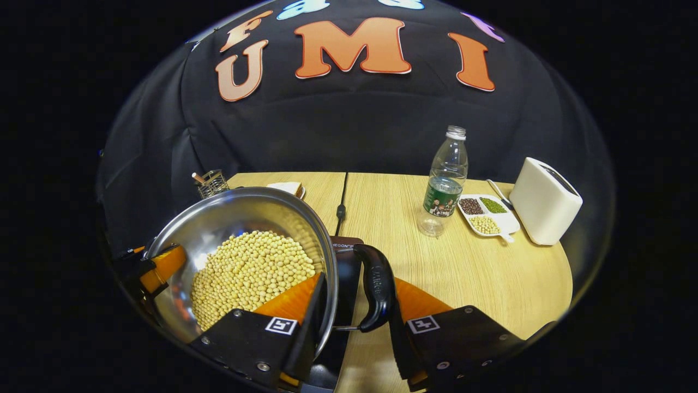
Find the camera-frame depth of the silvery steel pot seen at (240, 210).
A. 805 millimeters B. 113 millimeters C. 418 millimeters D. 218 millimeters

D

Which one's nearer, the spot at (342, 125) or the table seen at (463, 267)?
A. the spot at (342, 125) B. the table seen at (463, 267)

B

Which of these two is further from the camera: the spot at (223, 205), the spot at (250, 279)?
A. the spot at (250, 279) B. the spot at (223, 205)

B

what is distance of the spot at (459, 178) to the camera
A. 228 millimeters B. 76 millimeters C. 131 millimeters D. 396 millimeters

A

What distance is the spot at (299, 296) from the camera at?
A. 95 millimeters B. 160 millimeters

A

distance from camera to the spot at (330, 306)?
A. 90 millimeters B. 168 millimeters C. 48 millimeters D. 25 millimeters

A

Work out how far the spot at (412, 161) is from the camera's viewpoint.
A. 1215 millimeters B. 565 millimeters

B

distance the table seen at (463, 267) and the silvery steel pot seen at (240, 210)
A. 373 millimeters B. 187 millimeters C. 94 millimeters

A

